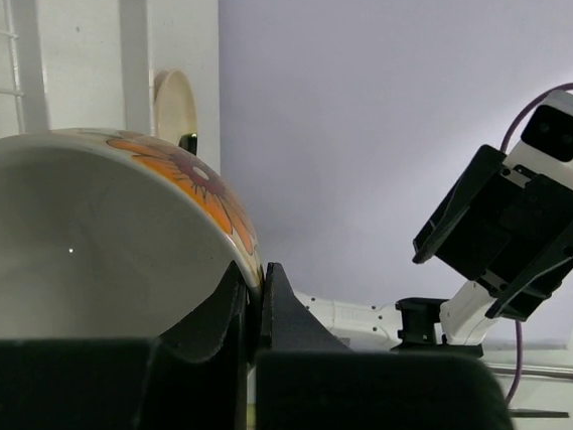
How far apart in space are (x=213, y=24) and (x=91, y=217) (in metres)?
0.663

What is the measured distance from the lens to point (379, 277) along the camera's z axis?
0.932 meters

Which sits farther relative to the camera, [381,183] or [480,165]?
[381,183]

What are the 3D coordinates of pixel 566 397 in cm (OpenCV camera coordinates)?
(72.7, 47.3, 102.4)

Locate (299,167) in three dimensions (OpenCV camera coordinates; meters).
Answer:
(0.028, -0.104, 0.868)

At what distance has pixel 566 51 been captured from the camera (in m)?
0.783

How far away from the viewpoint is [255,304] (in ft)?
0.326

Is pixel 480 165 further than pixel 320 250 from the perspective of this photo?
No

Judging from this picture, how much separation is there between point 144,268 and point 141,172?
88mm

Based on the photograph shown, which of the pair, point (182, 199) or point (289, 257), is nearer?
point (182, 199)

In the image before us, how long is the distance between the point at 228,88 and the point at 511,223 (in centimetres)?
65.7

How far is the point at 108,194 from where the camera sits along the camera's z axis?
16.3 centimetres

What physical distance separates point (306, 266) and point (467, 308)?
0.441 m

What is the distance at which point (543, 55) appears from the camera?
0.787m

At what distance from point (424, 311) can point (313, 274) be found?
34.2 centimetres

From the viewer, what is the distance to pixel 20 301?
0.154 metres

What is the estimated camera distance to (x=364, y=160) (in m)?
0.858

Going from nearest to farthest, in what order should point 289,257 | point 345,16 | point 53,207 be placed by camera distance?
1. point 53,207
2. point 345,16
3. point 289,257

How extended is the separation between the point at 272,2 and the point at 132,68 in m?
0.696

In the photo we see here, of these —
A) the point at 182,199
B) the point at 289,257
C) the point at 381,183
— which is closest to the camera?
the point at 182,199

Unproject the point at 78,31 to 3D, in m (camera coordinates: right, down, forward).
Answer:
(-0.165, -0.145, 0.307)

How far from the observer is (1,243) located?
5.71 inches

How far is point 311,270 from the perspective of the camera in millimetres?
935
